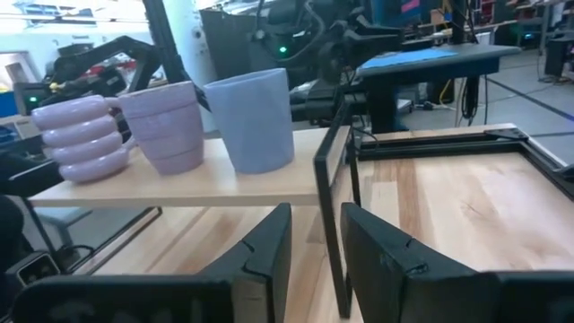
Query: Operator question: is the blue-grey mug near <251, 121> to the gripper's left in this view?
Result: yes
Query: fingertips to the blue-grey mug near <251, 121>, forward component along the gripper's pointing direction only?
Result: Close to 0.191 metres.
